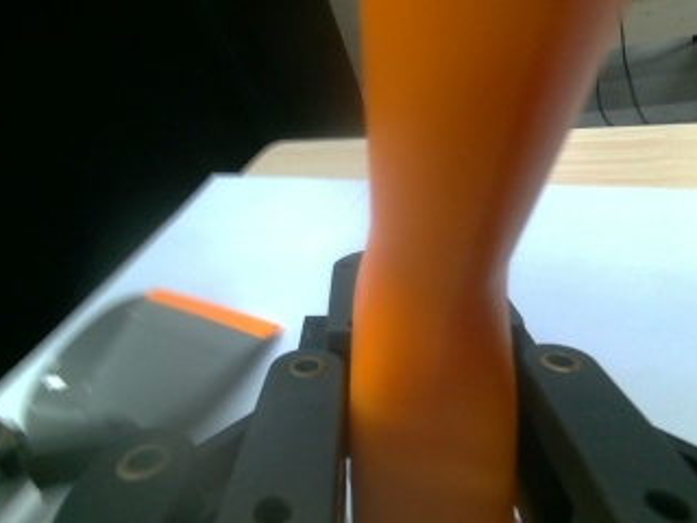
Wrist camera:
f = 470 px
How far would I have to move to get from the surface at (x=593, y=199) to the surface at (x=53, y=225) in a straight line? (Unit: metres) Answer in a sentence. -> It's about 0.907 meters.
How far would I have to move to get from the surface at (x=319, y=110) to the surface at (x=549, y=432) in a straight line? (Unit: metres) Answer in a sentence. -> It's about 1.313 meters.
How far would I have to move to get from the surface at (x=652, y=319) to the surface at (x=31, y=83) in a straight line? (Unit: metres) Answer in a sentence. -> It's about 0.985 meters.
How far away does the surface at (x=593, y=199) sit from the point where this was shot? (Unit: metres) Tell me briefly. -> Maybe 0.310 meters.
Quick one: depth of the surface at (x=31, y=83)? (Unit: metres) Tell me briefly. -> Somewhere near 0.831 meters.
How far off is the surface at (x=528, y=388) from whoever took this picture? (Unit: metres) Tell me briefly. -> Close to 0.071 meters.
